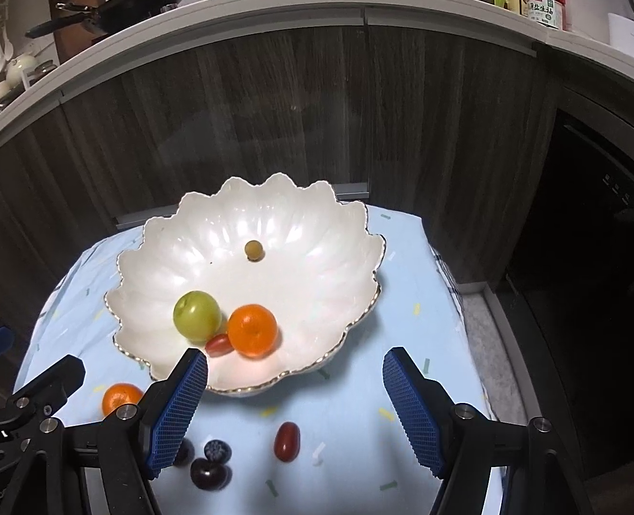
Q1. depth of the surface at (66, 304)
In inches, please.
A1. approx. 12.3 in

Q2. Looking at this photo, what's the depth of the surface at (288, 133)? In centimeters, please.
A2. approx. 49.1 cm

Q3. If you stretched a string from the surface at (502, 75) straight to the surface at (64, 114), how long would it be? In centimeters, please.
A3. approx. 85.3 cm

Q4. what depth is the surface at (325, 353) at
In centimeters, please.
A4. approx. 19.1 cm

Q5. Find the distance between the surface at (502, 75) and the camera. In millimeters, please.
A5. approx. 395 mm

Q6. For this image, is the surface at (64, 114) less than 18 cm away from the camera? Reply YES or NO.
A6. NO

